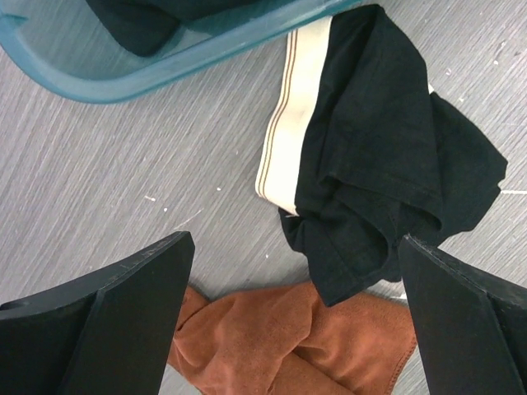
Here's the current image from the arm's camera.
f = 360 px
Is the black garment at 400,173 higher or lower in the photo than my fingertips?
Higher.

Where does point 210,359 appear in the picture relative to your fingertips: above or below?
Below.

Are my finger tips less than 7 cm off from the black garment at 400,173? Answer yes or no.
No.

